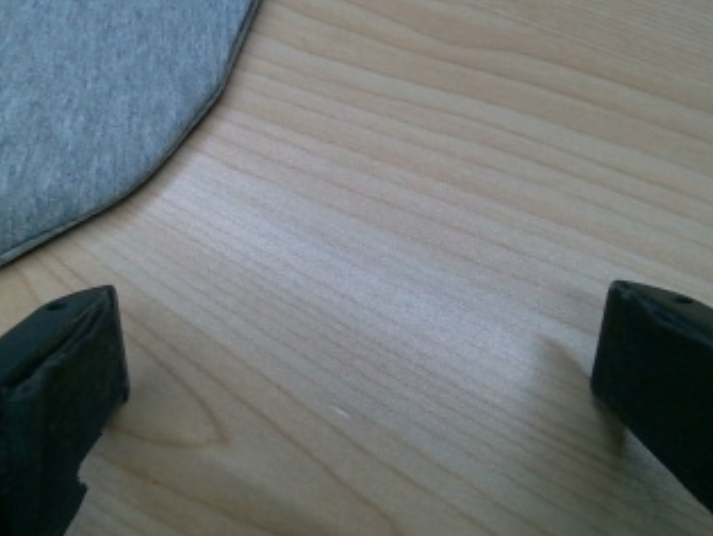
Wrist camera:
In terms of distance to the camera, which is greater: pixel (294, 331) or pixel (137, 28)? -> Pixel (137, 28)
In terms of distance to the camera, which is greater: pixel (304, 423) or pixel (497, 179)? -> Pixel (497, 179)
Find the real distance, not the image one, between pixel (294, 331) and pixel (101, 71). -> Roughly 88 mm
Guess how far pixel (666, 172) is from the lens. -> Roughly 128 mm
Camera-to-pixel (101, 71) range? -> Roughly 126 mm
Tell me the distance from the camera to pixel (276, 206). -> Roughly 117 mm
Estimate, in the real 3D scene, the distance from pixel (137, 28) to pixel (304, 423). -> Roughly 117 mm
